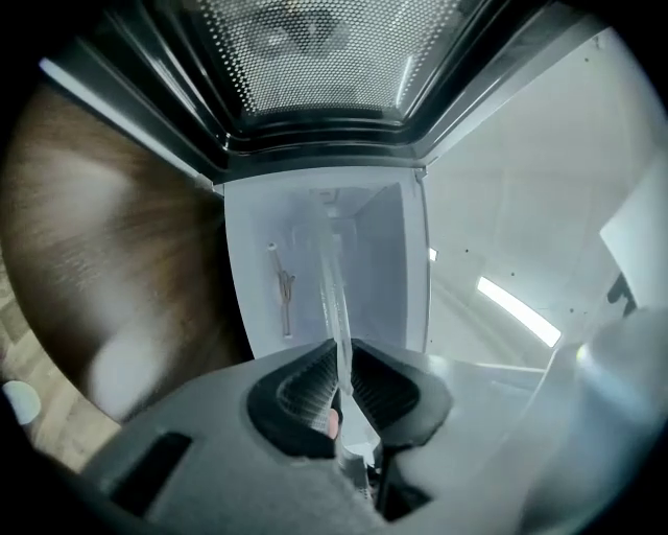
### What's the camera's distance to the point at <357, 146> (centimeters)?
Looking through the camera, the point at <357, 146> is about 12.2 centimeters away.

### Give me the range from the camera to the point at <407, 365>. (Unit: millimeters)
The point at <407, 365> appears at a camera distance of 68 millimeters.

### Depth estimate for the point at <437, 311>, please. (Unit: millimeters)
The point at <437, 311> has a depth from the camera of 3502 millimeters.

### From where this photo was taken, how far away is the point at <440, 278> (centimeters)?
From the viewpoint of this photo, the point at <440, 278> is 343.3 centimeters away.

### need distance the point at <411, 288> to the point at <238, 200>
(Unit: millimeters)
A string stretched from the point at <411, 288> to the point at <238, 200> would measure 230 millimeters.

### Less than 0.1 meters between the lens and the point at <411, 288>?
no

